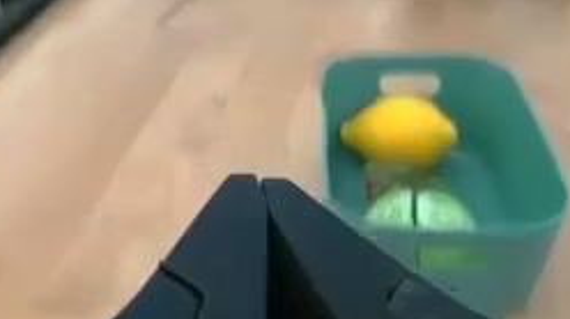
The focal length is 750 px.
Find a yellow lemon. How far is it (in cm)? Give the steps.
Position in the image: (401, 129)
Endpoints: (346, 124), (455, 135)
Span in pixels = sqrt((455 - 346)**2 + (135 - 124)**2) = 110 px
Actual span ~ 5.9 cm
Distance from the camera = focal length * actual span / span in pixels = 750 * 5.9 / 110 = 40.2 cm
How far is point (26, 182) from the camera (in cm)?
44.7
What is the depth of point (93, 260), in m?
0.384
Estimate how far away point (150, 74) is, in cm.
55.3
